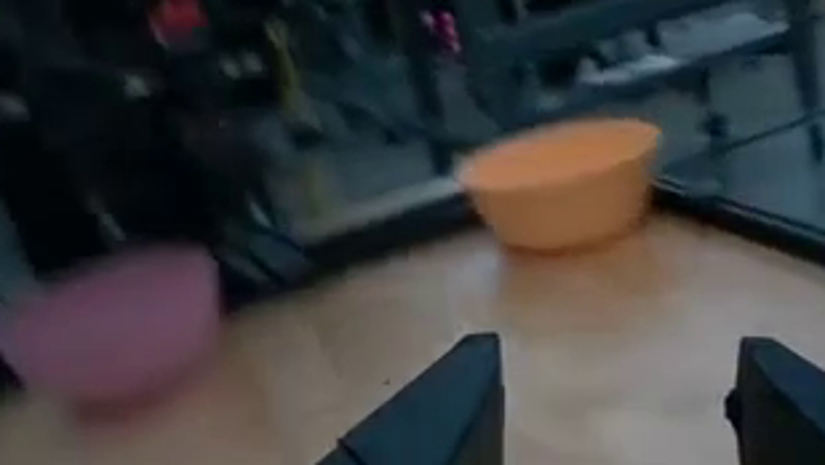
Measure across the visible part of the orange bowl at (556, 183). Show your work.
True span ~ 14.5 cm
Opposite edges: (475, 209), (654, 164)
Span in pixels = sqrt((654 - 475)**2 + (209 - 164)**2) = 185 px
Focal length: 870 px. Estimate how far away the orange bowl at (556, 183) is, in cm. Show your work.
Depth = focal length * true span / span in pixels = 870 * 14.5 / 185 = 68.2 cm
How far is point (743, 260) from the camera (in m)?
0.592
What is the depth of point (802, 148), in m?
3.257
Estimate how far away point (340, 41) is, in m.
3.084
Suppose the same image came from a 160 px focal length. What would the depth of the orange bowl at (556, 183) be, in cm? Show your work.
Depth = focal length * true span / span in pixels = 160 * 14.5 / 185 = 12.5 cm
